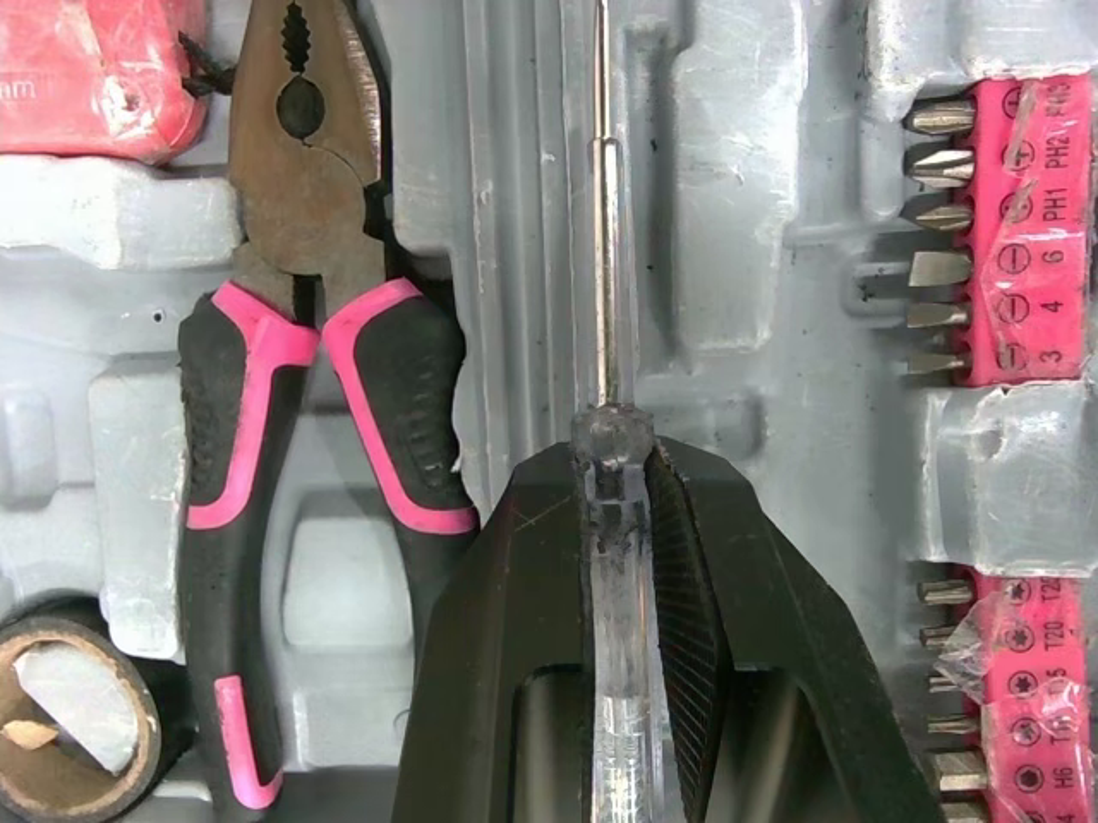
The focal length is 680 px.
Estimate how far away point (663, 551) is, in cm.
8.5
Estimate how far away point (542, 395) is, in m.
0.116
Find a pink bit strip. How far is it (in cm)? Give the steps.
Location: (280, 343)
Edge pixels: (243, 510), (267, 306)
Apparent size = √((267 − 243)² + (510 − 306)²) = 205 px
Actual size ≈ 3.7 cm
Depth = focal length × actual size ÷ apparent size = 680 × 3.7 ÷ 205 = 12.3 cm
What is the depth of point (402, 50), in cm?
11.4
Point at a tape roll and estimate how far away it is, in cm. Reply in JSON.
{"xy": [52, 780], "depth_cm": 13.3}
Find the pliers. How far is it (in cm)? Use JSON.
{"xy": [306, 127], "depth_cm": 11.4}
